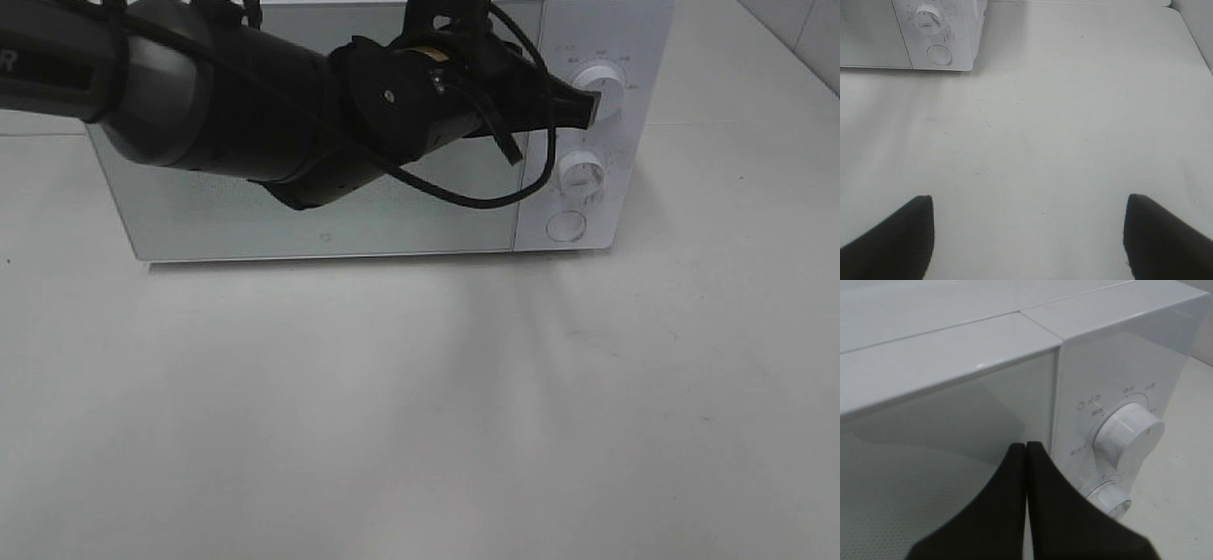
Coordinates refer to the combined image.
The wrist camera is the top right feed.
| the round door button @ x=938, y=54 measured width (centimetres) | 3.5 |
| distance from the microwave @ x=944, y=14 to the round door button @ x=938, y=54 (centimetres) | 6.8 |
